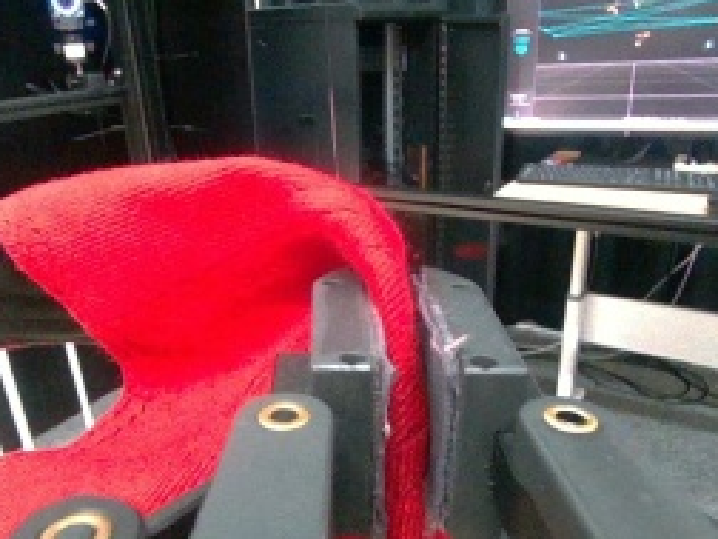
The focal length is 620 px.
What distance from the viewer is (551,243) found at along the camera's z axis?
6.999 ft

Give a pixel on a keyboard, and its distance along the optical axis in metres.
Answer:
[631, 181], 1.372 metres

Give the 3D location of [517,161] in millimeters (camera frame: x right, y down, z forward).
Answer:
(412, -282, 1657)

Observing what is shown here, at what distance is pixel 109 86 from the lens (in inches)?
56.37

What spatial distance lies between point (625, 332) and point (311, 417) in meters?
1.79

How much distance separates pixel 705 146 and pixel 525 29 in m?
0.50

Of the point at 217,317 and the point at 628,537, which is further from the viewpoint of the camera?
the point at 217,317

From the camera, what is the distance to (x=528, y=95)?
61.93 inches

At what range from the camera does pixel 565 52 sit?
150.8cm

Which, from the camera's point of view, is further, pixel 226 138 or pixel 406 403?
pixel 226 138

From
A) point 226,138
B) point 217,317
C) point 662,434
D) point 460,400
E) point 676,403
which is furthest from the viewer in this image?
point 676,403

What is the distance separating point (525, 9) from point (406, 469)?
5.323ft

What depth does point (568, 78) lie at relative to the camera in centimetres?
152.1

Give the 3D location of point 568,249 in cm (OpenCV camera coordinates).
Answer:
(70.1, -6.5, 211.9)

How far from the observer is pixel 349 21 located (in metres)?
1.50

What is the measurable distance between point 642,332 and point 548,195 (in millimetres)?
579

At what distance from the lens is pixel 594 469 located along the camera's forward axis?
0.06 metres

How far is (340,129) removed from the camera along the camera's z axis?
5.296 feet
